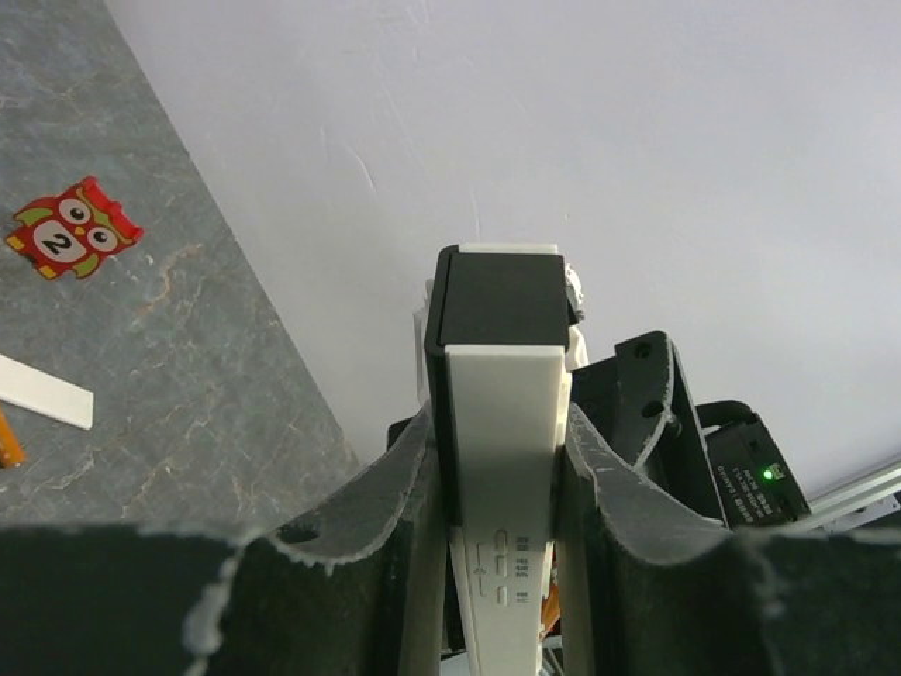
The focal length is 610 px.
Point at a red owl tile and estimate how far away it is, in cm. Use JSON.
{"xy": [78, 231], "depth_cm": 40.1}
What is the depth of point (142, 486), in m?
0.410
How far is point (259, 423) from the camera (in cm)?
58.6
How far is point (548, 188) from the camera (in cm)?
76.6
